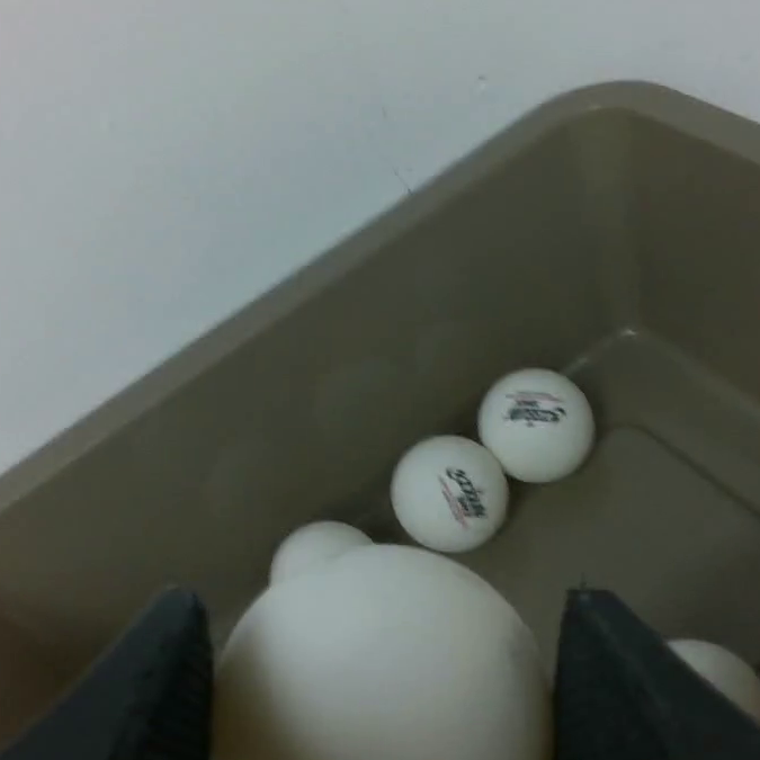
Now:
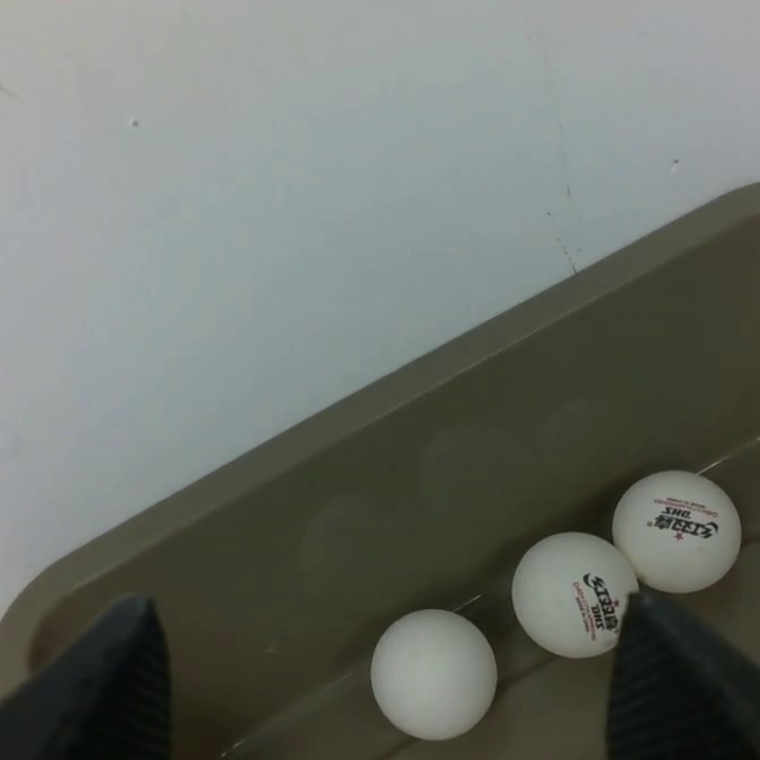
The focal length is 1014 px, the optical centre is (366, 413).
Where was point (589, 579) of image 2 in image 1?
[452, 472]
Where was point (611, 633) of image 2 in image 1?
[482, 521]
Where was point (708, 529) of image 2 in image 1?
[556, 414]
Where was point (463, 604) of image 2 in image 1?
[354, 521]
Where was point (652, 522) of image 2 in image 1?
[507, 416]
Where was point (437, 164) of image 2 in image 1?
[254, 94]
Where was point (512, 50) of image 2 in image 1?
out of view
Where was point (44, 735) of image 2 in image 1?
on the gripper
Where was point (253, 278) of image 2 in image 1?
[96, 214]
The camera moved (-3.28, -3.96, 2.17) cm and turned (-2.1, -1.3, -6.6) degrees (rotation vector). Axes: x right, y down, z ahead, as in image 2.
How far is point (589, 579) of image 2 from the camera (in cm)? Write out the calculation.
Match in image 1: (452, 472)
Lens distortion: small
Without the rotation = (452, 472) rotated by (2.1, 1.3, 6.6) degrees = (470, 446)
Parallax in y = 446 - 579 = -133 px
Pixels from centre = 446 - 413 = 33 px
Depth = (focal length · move down - pixels from centre · move ahead) / parallax = (1014 · (-3.96) - 33 · 2.17) / (-133) = (-4015.44 - 71.61) / (-133) = -4087.05 / (-133) = 30.7 cm
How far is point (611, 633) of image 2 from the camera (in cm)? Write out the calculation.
Match in image 1: (482, 521)
Lens distortion: small
Without the rotation = (482, 521) rotated by (2.1, 1.3, 6.6) degrees = (494, 498)
Parallax in y = 498 - 633 = -135 px
Pixels from centre = 498 - 413 = 85 px
Depth = (focal length · move down - pixels from centre · move ahead) / parallax = (1014 · (-3.96) - 85 · 2.17) / (-135) = (-4015.44 - 184.45) / (-135) = -4199.89 / (-135) = 31.1 cm
